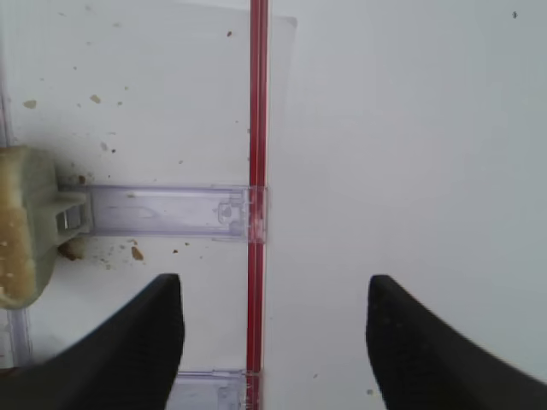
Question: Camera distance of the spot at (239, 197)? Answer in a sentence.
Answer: Measured from the camera, the spot at (239, 197) is 0.275 meters away.

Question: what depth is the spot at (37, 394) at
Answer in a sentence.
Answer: Looking through the camera, the spot at (37, 394) is about 0.065 meters away.

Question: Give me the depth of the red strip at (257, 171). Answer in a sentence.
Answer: Measured from the camera, the red strip at (257, 171) is 0.271 meters away.

